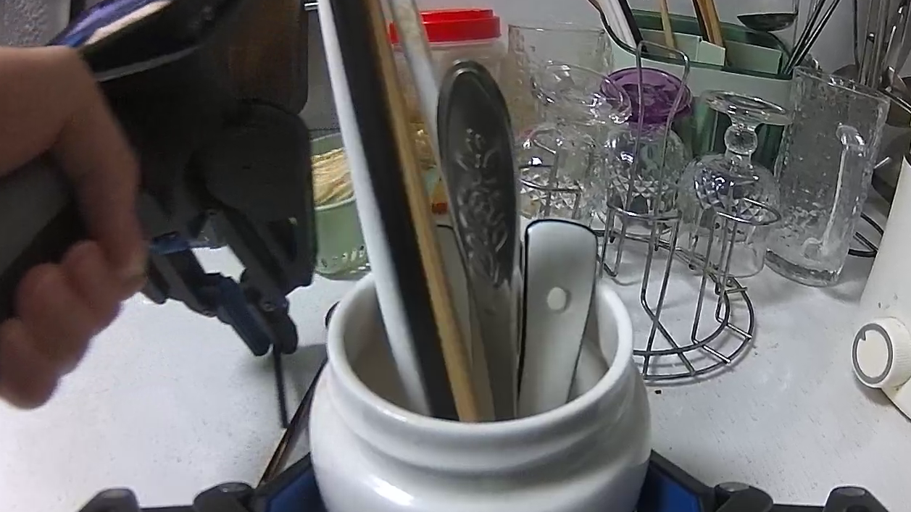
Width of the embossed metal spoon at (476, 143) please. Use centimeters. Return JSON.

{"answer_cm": 1.1}

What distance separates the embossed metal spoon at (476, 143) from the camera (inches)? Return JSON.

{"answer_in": 3.5}

